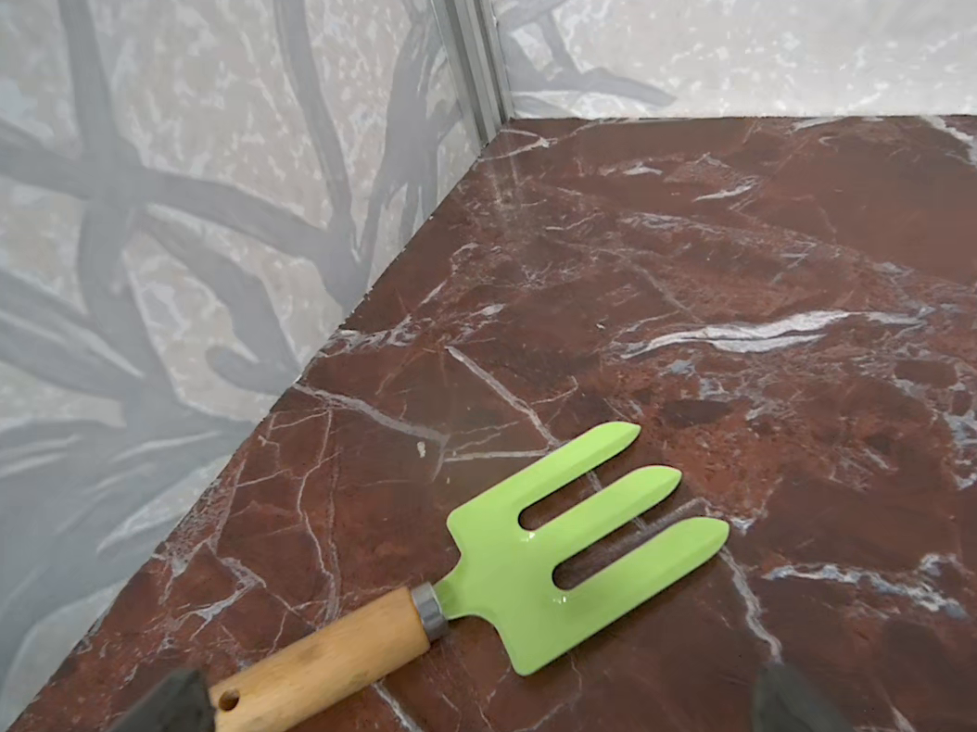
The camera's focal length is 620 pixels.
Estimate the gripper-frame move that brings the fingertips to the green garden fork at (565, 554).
3.2 cm right, 7.8 cm down, 10.9 cm forward
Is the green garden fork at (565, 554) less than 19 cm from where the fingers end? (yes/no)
yes
